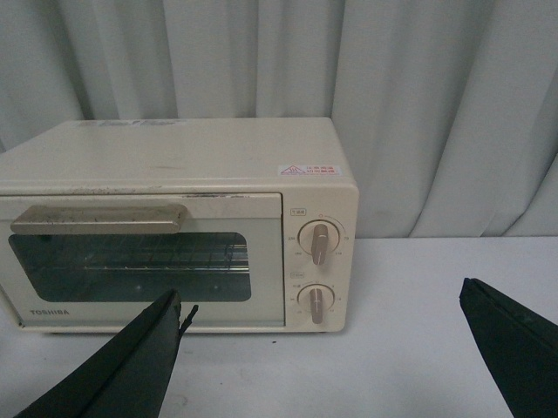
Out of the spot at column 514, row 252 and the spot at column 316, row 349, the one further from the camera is the spot at column 514, row 252.
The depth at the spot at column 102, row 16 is 37.6 cm.
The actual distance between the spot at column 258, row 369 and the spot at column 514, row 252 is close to 44.1 cm.
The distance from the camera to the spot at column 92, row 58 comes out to 43.5 cm.
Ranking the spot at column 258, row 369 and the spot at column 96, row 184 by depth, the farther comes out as the spot at column 258, row 369.
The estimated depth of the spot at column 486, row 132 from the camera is 44.0 cm.
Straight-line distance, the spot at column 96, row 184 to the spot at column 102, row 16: 21.3 cm.
